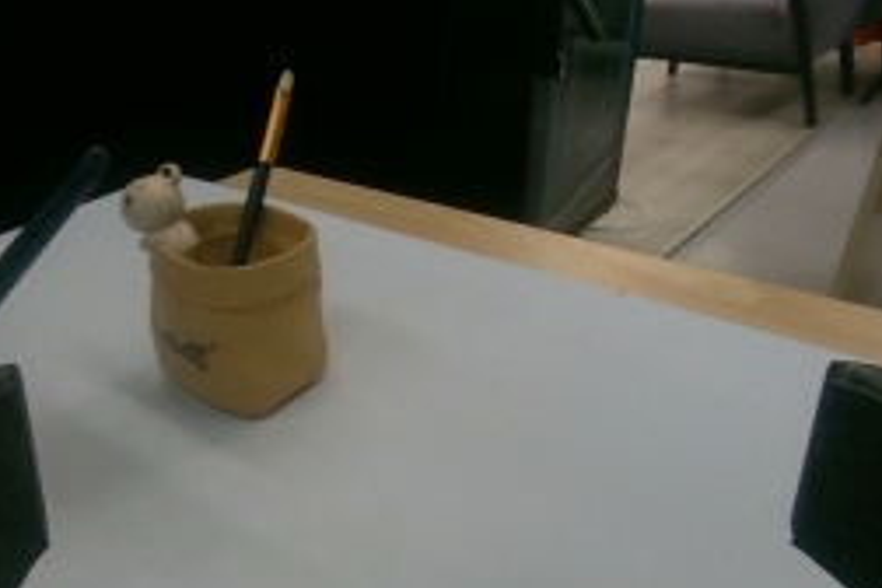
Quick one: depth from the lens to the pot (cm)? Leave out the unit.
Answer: 31.9
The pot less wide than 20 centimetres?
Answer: Yep.
